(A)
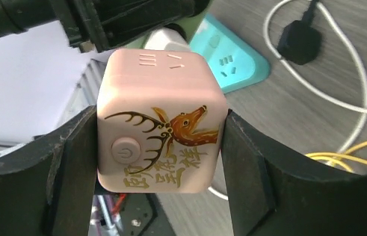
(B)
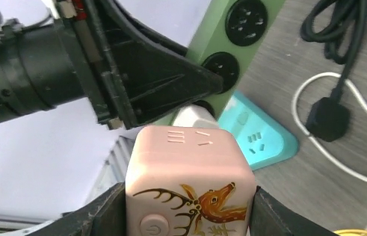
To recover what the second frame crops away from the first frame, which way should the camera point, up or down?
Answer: Down.
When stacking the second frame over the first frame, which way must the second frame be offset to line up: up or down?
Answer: Up.
